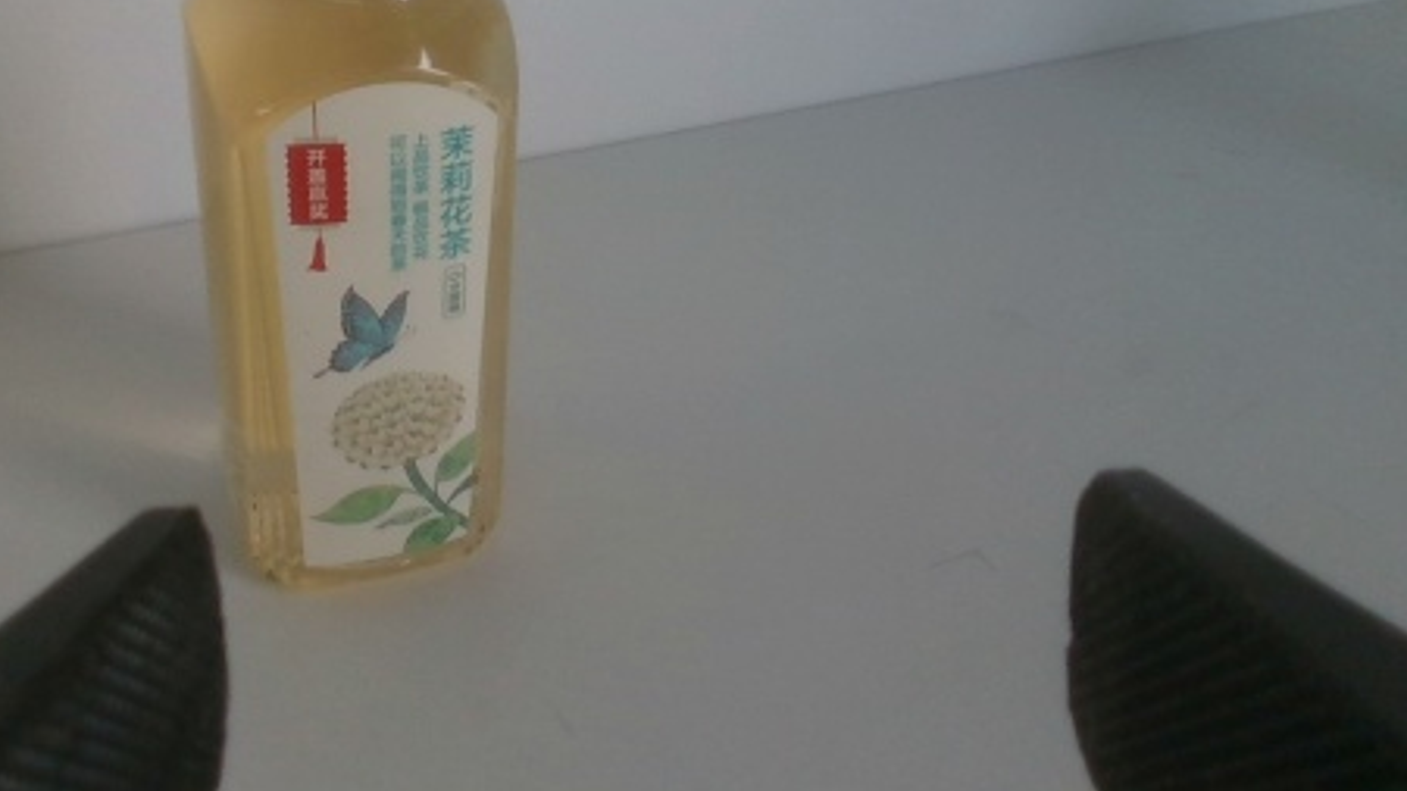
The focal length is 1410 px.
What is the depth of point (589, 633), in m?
0.32
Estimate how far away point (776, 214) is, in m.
0.48
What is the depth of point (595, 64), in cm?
47.7
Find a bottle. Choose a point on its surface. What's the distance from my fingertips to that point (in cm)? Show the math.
Where the fingertips would meet: at (668, 579), depth ≈ 11.9 cm
Bottle: at (348, 29), depth ≈ 25.5 cm
Forward = object depth - fingertip depth = 25.5 - 11.9 = 13.6 cm
Right of the fingertips ≈ -5.3 cm
Down from the fingertips ≈ -6.6 cm
Total distance = √(forward² + right² + down²) = √(13.6² + (-5.3)² + (-6.6)²) = 16.0 cm
